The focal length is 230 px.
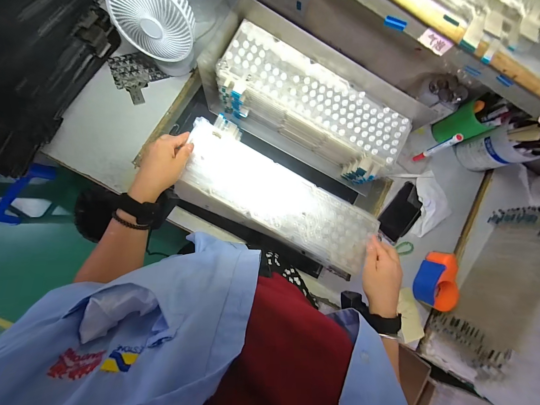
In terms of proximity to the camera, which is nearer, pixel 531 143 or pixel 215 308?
pixel 215 308

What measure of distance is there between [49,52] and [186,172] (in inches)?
13.08

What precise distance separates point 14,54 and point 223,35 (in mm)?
354

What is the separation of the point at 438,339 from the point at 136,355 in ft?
2.320

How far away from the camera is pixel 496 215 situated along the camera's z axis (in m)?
0.663

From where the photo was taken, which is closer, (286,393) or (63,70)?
(286,393)

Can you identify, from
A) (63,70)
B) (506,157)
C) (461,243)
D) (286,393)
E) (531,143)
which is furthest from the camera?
(461,243)

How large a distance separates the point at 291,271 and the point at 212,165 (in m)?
0.262

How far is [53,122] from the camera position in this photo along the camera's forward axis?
480 millimetres

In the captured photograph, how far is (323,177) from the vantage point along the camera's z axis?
2.114ft

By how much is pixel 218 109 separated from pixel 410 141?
1.773ft

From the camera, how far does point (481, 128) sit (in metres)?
0.571

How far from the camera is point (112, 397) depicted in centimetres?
15.3

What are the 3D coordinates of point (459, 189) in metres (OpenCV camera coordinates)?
(0.556, -0.039, 0.667)

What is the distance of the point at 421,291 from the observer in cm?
59.3

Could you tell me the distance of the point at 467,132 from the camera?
1.963ft

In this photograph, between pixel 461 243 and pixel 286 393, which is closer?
pixel 286 393

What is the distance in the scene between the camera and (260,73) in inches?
18.84

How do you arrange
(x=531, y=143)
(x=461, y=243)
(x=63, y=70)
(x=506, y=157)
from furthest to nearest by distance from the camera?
(x=461, y=243) > (x=506, y=157) > (x=531, y=143) > (x=63, y=70)

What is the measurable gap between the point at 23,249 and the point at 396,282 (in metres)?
1.804

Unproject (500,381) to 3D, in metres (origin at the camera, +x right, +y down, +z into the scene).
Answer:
(0.438, 0.341, 0.431)

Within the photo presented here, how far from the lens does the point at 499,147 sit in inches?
22.21

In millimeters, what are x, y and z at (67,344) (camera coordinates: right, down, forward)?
(-156, 110, 176)
